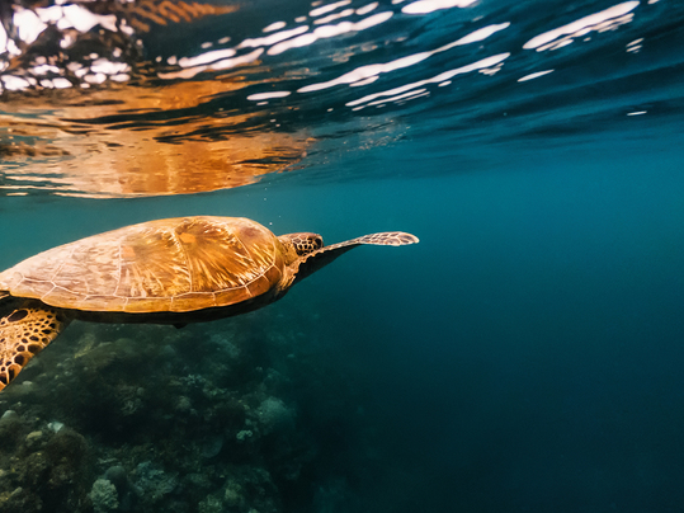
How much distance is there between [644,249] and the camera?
89.5m

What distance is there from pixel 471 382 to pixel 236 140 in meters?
18.5

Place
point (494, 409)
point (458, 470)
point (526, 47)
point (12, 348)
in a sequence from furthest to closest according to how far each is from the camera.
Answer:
point (494, 409)
point (458, 470)
point (526, 47)
point (12, 348)

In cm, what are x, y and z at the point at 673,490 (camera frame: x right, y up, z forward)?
(1014, -747, 1598)

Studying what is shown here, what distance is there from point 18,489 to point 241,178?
54.4 ft

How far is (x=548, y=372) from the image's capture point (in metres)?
26.7

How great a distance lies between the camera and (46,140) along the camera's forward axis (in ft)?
28.2

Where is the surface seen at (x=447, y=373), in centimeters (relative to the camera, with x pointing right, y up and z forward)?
(514, -638, 2359)

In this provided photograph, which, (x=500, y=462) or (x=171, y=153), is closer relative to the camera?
(x=171, y=153)

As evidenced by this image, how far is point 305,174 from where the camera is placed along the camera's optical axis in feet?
77.1

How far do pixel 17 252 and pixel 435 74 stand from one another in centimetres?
7951

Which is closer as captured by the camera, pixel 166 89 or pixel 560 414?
pixel 166 89

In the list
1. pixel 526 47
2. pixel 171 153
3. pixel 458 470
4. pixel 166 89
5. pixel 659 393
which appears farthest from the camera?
pixel 659 393

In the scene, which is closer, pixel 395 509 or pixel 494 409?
pixel 395 509

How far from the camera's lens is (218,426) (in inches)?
401

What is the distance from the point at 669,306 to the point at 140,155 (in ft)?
179

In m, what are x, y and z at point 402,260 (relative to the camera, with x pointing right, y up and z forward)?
(7.67, -0.03, 61.97)

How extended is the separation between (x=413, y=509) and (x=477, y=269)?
58527mm

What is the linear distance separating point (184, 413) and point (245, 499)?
2817 millimetres

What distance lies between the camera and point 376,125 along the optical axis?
13928mm

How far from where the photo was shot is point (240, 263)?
482cm

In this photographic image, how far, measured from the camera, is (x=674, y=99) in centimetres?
1643

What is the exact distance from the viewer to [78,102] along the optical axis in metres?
6.65
